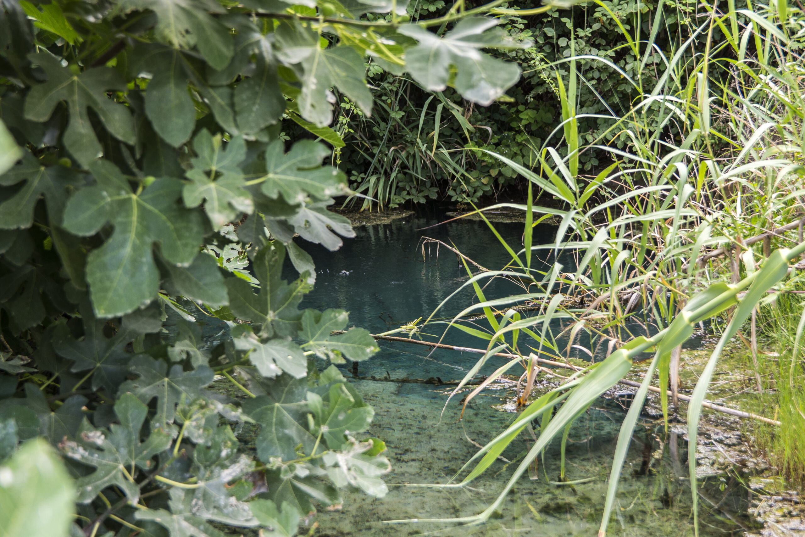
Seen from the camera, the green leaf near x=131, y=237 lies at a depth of 84.9 cm.
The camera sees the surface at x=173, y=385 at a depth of 99.1 cm.
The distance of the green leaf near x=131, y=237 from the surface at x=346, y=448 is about 39.5 cm.
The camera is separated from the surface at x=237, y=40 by 91.1 cm.
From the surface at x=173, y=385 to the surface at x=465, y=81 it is 56.6 cm.
